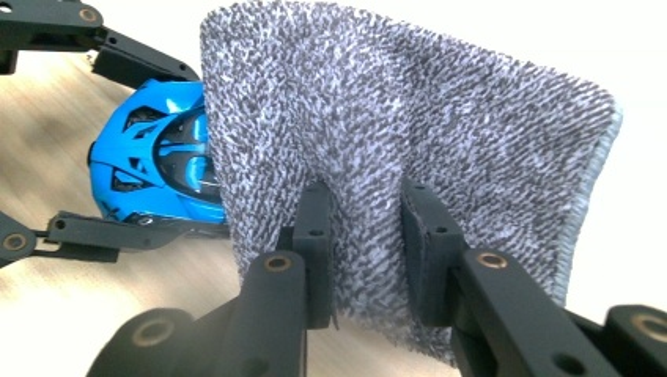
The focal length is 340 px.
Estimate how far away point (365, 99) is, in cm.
8.7
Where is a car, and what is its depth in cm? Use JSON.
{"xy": [153, 183], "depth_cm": 13.3}
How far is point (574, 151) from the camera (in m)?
0.087
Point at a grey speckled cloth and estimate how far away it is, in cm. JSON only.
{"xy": [357, 101], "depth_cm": 8.7}
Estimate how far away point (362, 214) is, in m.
0.085
